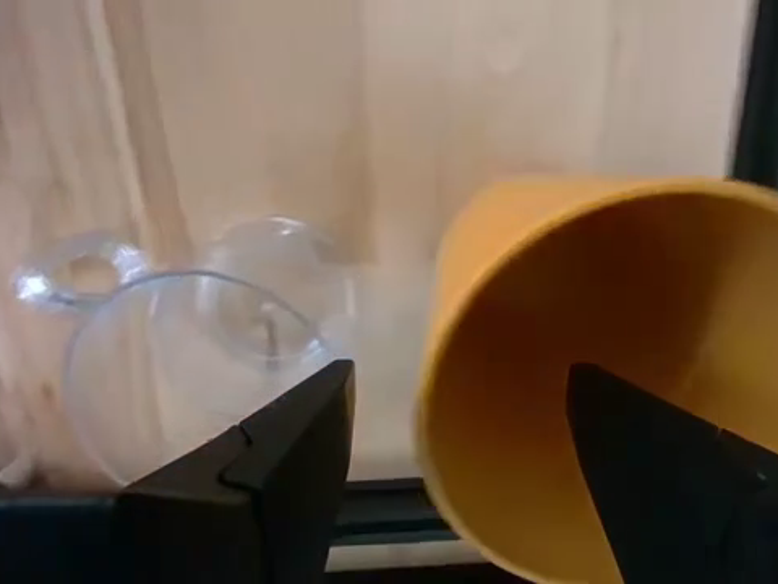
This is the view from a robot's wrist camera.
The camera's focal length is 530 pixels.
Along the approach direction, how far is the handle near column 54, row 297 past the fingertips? Roughly 9.9 cm ahead of the tips.
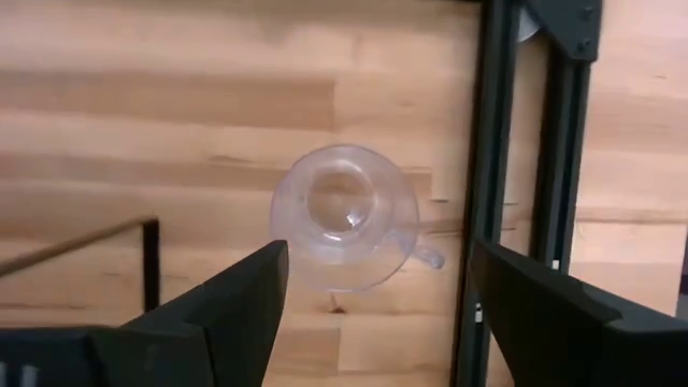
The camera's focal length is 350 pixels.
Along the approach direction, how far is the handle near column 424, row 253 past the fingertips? Roughly 13.7 cm ahead of the tips.
